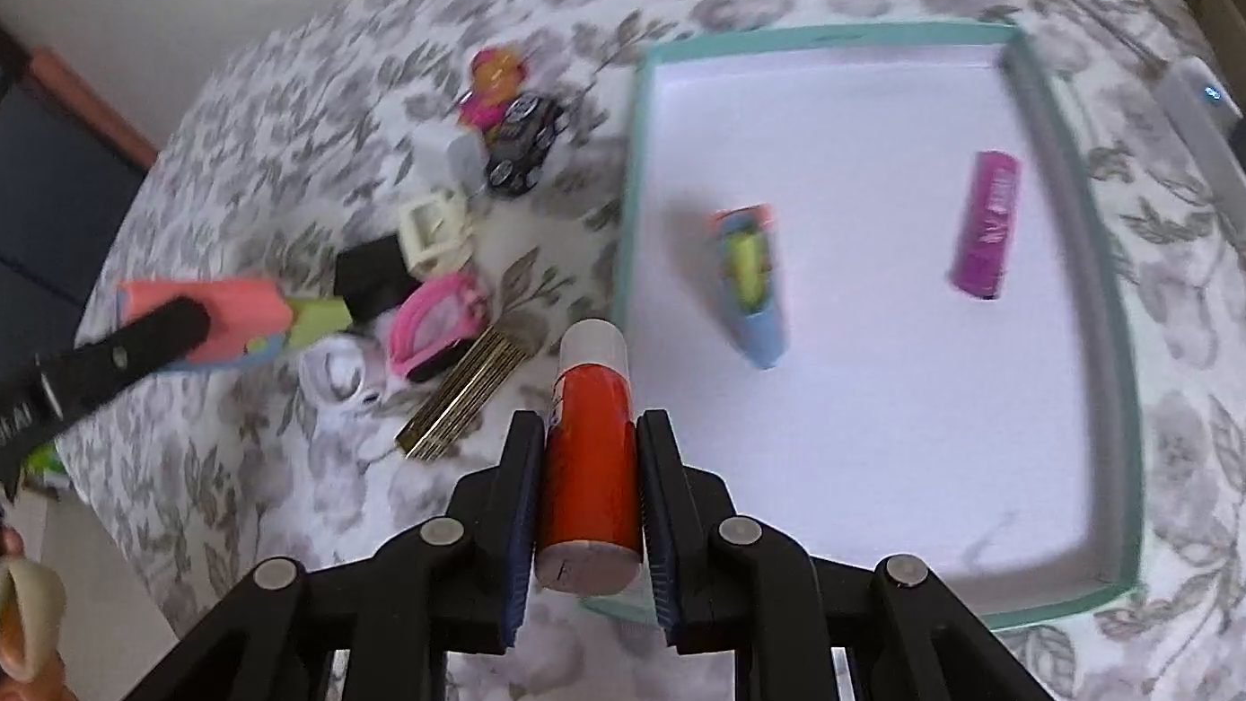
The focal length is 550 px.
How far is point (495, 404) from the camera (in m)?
0.27
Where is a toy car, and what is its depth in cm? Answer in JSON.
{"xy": [524, 144], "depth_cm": 31.8}
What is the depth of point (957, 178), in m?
0.23
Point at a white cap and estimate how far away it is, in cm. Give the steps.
Position in the image: (594, 346)
Opposite edges: (561, 342), (627, 356)
Size in the image = √((627 - 561)² + (356 - 342)²) = 67 px
Physical size ≈ 1.8 cm
Distance from the camera = focal length × physical size / size in the image = 550 × 1.8 / 67 = 14.8 cm
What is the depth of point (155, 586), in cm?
30.6
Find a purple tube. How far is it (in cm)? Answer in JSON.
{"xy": [987, 224], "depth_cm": 20.3}
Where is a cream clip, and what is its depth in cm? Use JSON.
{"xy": [434, 229], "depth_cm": 31.2}
